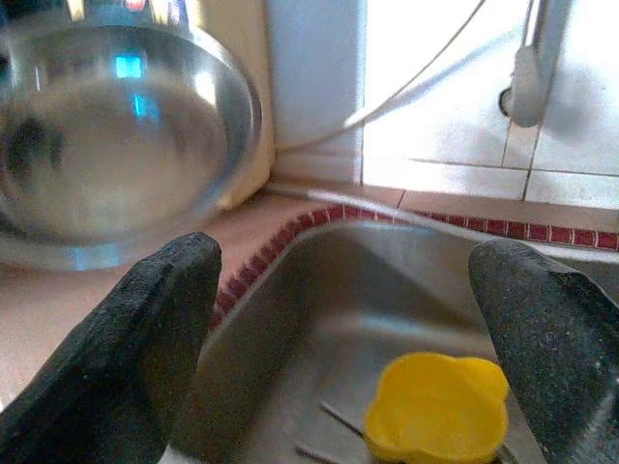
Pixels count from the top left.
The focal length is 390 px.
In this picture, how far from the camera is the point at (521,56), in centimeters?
about 33 cm
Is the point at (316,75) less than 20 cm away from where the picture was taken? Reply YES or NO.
NO
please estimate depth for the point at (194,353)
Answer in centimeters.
about 8 cm
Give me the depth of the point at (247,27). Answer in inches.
about 13 in
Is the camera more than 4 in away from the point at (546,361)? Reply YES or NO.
NO
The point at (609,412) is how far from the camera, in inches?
about 2 in
